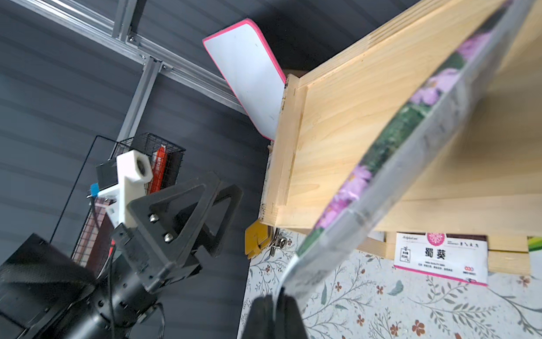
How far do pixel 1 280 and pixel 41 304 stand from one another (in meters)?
0.04

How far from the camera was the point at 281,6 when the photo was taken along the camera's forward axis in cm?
56.3

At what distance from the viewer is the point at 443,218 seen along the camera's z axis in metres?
0.18

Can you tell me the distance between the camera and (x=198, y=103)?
32.14 inches

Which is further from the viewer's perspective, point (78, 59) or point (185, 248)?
point (78, 59)

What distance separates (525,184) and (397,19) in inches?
7.02

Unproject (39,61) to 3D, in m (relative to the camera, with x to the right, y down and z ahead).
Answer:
(-0.497, -0.218, 0.626)

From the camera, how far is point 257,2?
1.850 ft

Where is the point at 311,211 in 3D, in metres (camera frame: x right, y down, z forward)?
(0.039, 0.036, 0.283)

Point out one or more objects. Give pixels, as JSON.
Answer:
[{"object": "seed bag", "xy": [415, 143]}]

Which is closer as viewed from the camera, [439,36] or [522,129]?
[522,129]

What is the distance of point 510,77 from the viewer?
0.556 feet

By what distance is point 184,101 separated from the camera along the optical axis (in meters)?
0.80

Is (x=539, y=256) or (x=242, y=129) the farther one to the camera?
(x=242, y=129)

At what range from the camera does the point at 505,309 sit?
0.32 m

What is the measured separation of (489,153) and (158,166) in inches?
21.12

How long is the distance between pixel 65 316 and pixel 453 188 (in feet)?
1.13

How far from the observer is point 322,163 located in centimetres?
29.1
